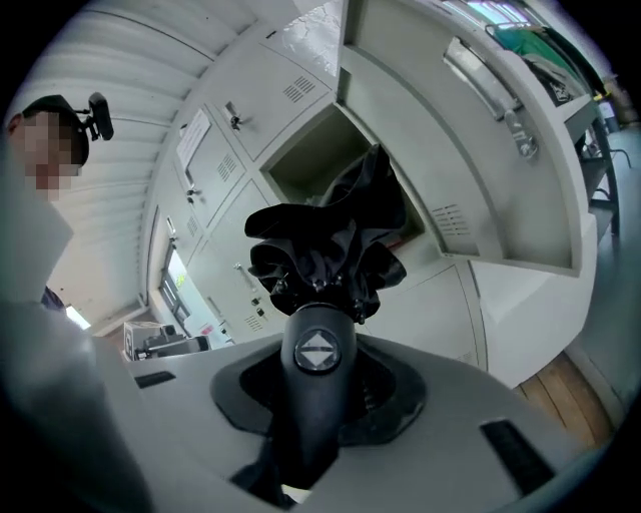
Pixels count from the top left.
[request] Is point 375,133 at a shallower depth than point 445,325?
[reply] yep
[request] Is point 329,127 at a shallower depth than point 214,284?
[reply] yep
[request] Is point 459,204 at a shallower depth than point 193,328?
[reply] yep
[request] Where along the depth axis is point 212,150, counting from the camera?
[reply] approximately 36.6 cm
